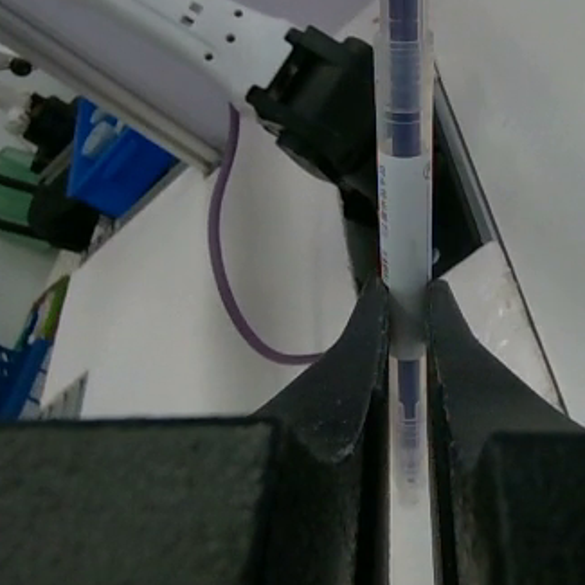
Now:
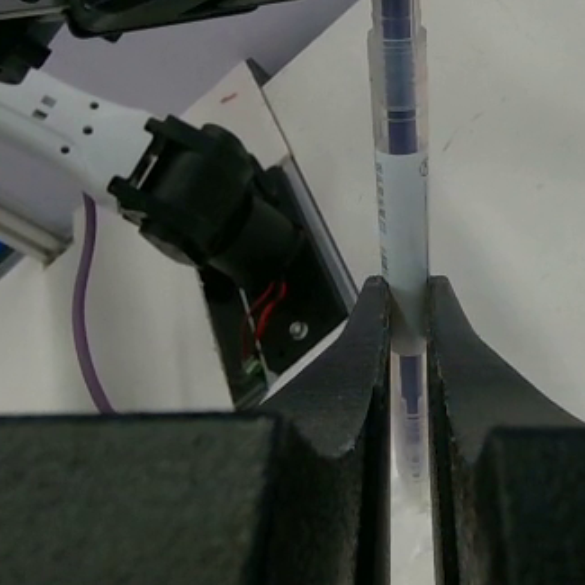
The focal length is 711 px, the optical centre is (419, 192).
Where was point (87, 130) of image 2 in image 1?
[229, 38]
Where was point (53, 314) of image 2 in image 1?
[208, 221]
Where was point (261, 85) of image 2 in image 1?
hidden
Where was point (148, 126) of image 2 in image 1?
[288, 37]
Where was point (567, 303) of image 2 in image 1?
out of view
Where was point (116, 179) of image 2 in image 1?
[254, 88]
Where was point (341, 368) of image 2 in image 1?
on the gripper
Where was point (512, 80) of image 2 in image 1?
out of view
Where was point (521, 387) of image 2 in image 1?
on the gripper
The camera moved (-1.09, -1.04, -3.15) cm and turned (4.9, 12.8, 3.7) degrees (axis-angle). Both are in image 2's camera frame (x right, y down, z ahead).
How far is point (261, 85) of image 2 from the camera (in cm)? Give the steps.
Match in image 1: hidden, so can't triangulate
Depth ≈ 75.5 cm
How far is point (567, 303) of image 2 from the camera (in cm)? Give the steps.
Match in image 1: out of view, so can't triangulate
Depth ≈ 41.8 cm
